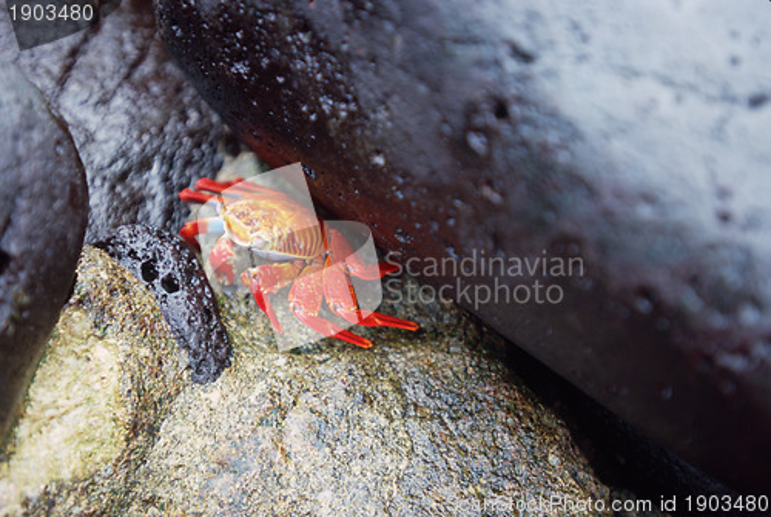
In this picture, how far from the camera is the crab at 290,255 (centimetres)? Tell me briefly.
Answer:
It's 42.9 centimeters away.
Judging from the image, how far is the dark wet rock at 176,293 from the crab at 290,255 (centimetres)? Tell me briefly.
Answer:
The distance is about 12.3 centimeters.
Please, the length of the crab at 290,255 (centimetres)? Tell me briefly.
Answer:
Approximately 18.2 centimeters.
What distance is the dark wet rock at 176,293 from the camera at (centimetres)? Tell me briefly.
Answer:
It's about 31.5 centimeters away.
